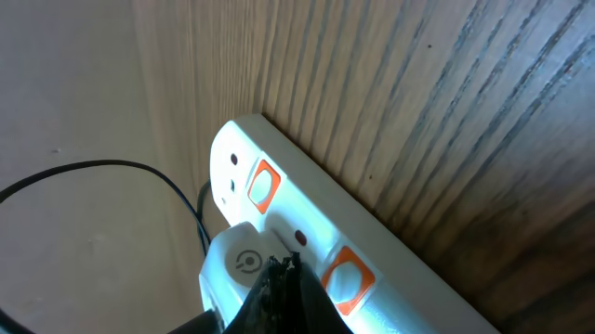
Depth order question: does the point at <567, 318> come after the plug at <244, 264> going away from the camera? No
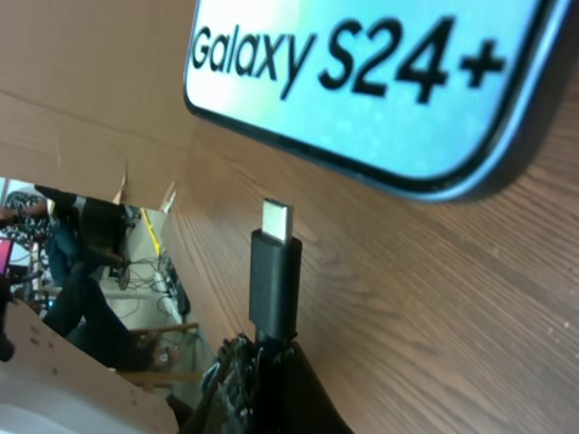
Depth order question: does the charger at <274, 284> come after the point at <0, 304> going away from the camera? No
